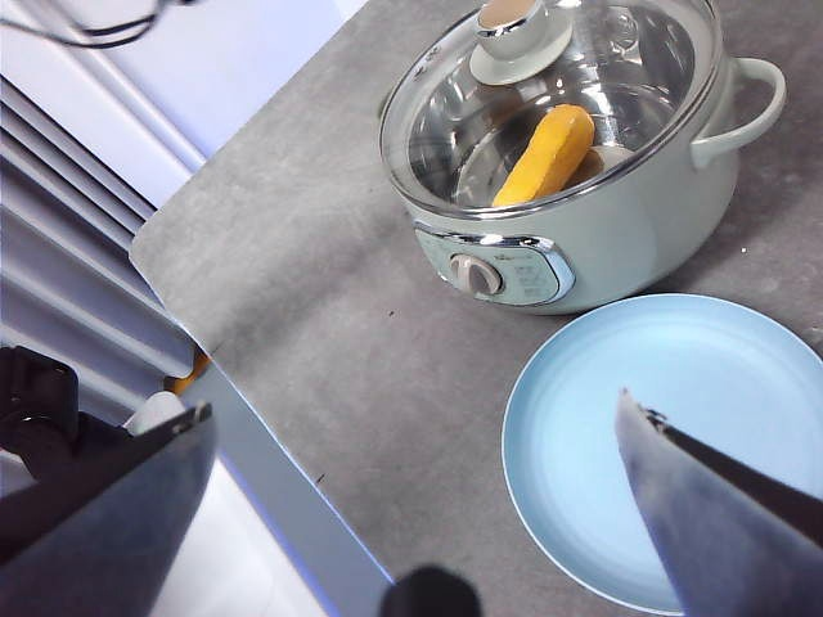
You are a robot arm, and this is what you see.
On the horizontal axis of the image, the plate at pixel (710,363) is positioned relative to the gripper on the right.
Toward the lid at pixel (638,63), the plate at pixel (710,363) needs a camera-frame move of 1.9 centimeters left, 22.9 centimeters up and 7.6 centimeters forward.
